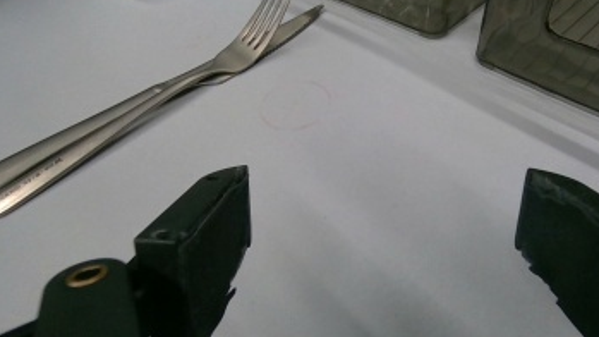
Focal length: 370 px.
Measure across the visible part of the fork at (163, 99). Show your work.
Actual size ≈ 18.3 cm
Opposite edges: (22, 203), (287, 8)
Size in the image = √((287 − 22)² + (203 − 8)²) = 329 px
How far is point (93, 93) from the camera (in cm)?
22.8
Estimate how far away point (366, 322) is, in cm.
12.7
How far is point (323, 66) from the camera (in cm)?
22.4
